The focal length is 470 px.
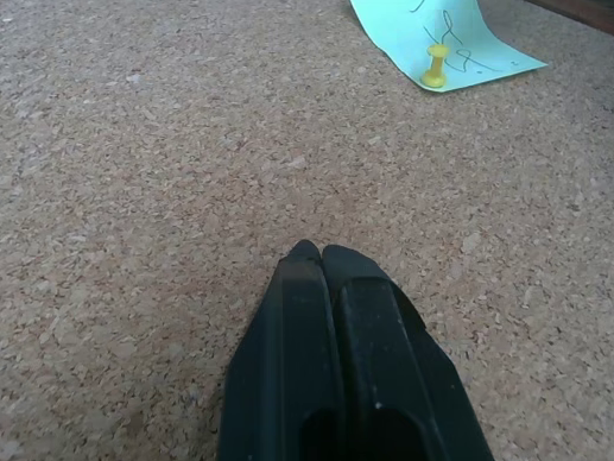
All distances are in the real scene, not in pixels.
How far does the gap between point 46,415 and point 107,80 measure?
0.101 m

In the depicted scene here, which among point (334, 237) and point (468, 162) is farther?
point (468, 162)

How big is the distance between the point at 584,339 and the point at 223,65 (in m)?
0.127

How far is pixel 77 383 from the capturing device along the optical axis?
0.283 ft

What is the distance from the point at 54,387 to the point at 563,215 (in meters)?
0.128

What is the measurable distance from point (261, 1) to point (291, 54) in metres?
0.039

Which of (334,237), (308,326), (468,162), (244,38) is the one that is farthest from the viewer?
(244,38)

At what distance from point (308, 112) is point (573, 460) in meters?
0.107

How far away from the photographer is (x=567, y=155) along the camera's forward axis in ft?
0.471

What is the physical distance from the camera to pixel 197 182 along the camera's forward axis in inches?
4.72

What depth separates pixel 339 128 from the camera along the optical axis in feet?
0.456

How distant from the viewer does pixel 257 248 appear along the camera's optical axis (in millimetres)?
109

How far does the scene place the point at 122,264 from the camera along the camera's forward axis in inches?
4.03

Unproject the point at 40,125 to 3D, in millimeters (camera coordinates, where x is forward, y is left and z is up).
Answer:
(126, 75, 30)

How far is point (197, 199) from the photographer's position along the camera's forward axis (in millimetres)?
116

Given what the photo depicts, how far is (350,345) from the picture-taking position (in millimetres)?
67

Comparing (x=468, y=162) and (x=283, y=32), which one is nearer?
(x=468, y=162)

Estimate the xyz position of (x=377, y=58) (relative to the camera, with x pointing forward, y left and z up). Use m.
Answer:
(0.165, -0.025, 0.061)

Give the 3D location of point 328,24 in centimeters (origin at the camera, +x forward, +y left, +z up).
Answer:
(17.7, -0.8, 7.9)

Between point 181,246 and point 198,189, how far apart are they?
0.060 feet

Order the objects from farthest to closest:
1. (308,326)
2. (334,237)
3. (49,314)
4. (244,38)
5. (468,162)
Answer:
(244,38)
(468,162)
(334,237)
(49,314)
(308,326)

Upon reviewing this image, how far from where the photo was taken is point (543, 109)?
0.516 ft

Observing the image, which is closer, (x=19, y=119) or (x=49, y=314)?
(x=49, y=314)
